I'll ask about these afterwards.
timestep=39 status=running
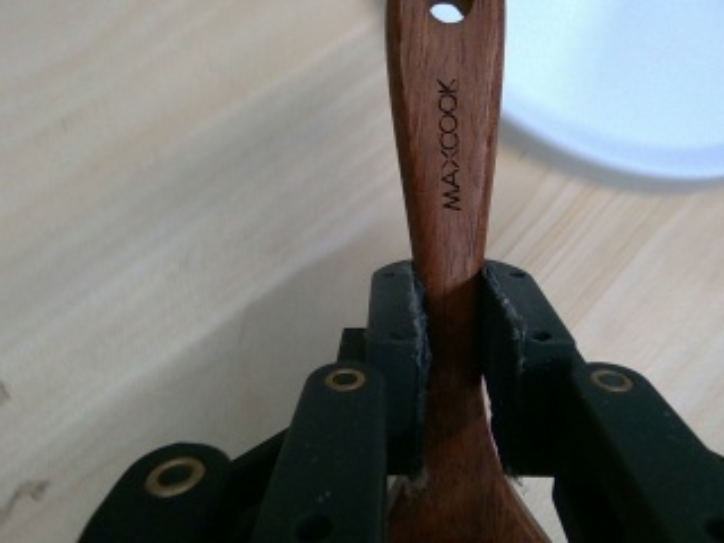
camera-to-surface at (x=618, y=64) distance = 17.4 centimeters
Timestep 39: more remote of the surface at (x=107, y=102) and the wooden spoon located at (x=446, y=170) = the surface at (x=107, y=102)
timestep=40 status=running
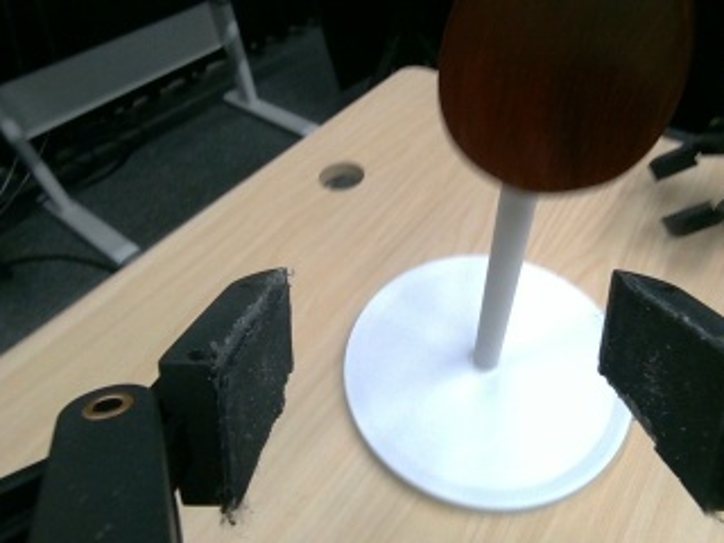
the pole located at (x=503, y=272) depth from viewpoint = 28.4 centimeters
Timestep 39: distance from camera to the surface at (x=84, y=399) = 13.6 centimeters
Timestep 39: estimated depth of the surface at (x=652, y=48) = 17.8 centimeters
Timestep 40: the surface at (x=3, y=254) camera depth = 157.4 centimeters
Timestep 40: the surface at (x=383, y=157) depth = 55.3 centimeters
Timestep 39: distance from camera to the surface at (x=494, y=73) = 8.3 centimeters
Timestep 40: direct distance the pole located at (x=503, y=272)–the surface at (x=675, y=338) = 21.0 centimeters
